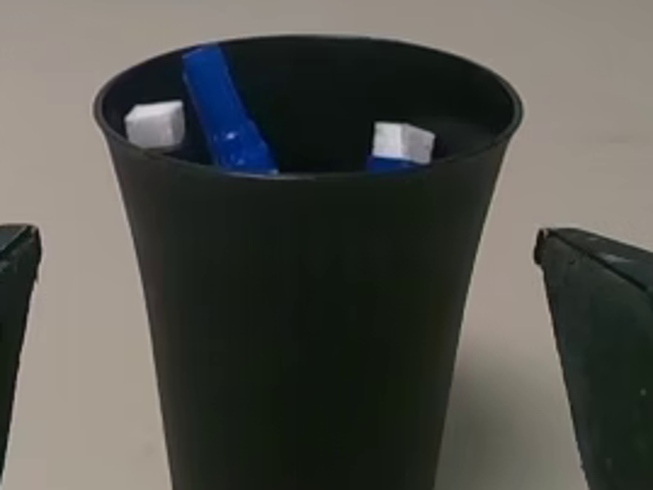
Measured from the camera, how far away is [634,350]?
10.5cm

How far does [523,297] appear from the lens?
1.159ft

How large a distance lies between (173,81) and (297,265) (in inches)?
2.65

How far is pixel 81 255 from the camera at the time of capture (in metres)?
0.370

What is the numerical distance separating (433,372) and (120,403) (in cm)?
12.2

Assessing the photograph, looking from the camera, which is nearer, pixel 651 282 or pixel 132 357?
pixel 651 282

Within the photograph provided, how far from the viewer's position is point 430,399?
0.684ft

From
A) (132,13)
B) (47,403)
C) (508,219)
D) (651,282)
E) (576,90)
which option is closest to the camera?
(651,282)

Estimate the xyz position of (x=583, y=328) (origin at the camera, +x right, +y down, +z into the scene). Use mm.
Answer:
(29, 9, 117)

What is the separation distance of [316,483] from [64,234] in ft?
0.711

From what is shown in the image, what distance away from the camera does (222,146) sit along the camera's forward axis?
8.43 inches

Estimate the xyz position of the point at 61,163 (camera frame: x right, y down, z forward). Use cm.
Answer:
(-12.7, -3.9, 45.0)

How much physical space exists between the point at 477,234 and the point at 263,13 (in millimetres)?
536

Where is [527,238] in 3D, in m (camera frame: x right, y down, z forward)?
(0.078, -0.003, 0.392)

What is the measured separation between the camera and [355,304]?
0.582ft

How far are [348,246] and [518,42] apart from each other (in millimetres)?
501

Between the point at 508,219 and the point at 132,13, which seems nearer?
the point at 508,219

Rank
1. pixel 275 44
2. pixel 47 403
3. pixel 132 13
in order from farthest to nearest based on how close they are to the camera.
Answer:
pixel 132 13 > pixel 47 403 > pixel 275 44

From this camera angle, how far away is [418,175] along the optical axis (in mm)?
167

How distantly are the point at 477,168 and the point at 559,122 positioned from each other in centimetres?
34.8

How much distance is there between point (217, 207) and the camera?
0.541 feet

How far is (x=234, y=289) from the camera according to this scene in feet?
0.573
